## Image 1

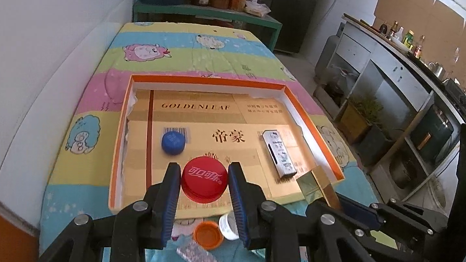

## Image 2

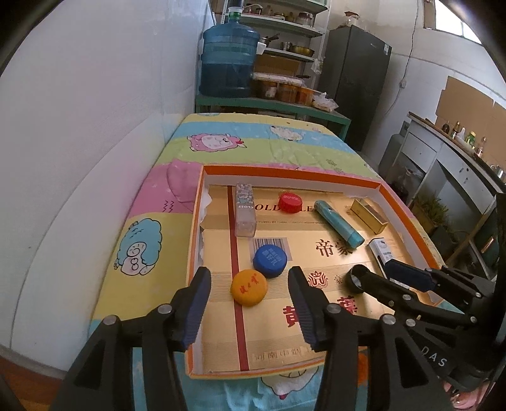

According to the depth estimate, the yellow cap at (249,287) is 5.9 in from the camera.
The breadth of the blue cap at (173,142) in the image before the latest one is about 1.2 in.
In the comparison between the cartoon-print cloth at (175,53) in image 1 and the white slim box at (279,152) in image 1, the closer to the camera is the white slim box.
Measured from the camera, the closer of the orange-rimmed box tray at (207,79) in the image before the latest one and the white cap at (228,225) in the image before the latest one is the white cap.
